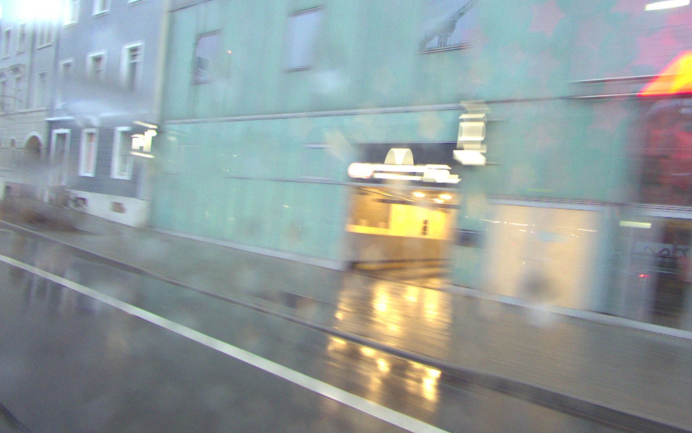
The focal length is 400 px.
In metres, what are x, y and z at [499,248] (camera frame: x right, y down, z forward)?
(3.67, 0.74, 9.41)

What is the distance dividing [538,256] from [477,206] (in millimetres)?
1809

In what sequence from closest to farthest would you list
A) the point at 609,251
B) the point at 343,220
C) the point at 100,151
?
the point at 609,251 < the point at 343,220 < the point at 100,151

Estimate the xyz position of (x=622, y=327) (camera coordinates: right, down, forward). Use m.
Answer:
(5.60, 2.16, 7.86)

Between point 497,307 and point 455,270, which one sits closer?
point 497,307

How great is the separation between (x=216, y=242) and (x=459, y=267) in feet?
30.3

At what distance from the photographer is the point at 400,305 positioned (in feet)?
26.6

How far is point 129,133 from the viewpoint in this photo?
62.5ft

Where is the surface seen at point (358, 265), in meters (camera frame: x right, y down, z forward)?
(0.40, 1.53, 12.83)

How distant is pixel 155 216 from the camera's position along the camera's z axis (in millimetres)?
17561

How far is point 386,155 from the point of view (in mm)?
11298

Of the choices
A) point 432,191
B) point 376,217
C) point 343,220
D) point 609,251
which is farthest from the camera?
point 376,217

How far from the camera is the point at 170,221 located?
16882 millimetres

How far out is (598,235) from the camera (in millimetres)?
8263

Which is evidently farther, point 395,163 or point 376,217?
point 376,217

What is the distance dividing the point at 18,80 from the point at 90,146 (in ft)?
36.5

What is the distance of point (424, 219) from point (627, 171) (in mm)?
33326

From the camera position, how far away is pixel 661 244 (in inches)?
302

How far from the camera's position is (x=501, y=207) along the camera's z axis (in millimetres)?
9427

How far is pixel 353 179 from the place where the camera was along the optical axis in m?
11.9

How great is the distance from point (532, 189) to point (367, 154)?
4.61 m

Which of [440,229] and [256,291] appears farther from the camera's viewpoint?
[440,229]

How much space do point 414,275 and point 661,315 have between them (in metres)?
6.75
